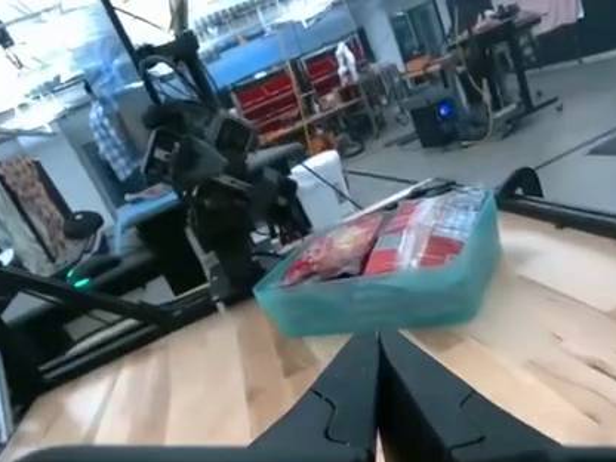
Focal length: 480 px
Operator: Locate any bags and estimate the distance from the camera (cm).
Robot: (388, 236), 52.1 centimeters
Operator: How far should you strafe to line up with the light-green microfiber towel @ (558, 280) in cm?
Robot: no light-green microfiber towel visible
